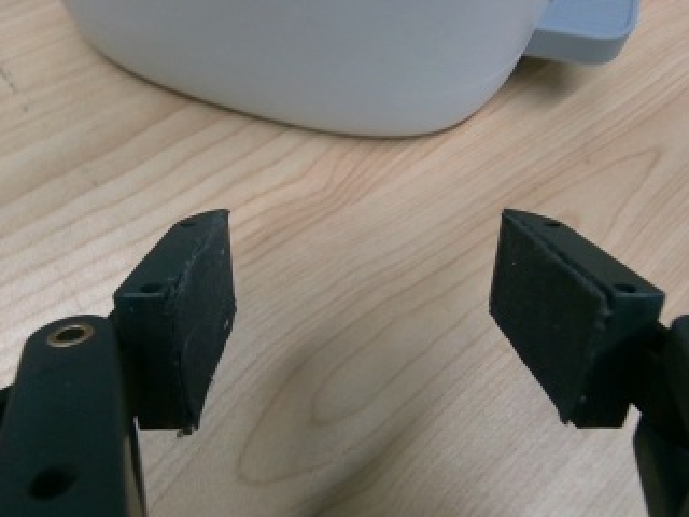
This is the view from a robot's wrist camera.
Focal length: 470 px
Does pixel (453, 410) fall at a range of less than 20 centimeters from the camera? Write 1 for yes and 0 for no. -> 1
What is the depth value of pixel (556, 266), in cm? -> Around 8.4 centimeters
Compare the depth of pixel (436, 263) and pixel (416, 147); which is closer to the camera? -> Pixel (436, 263)
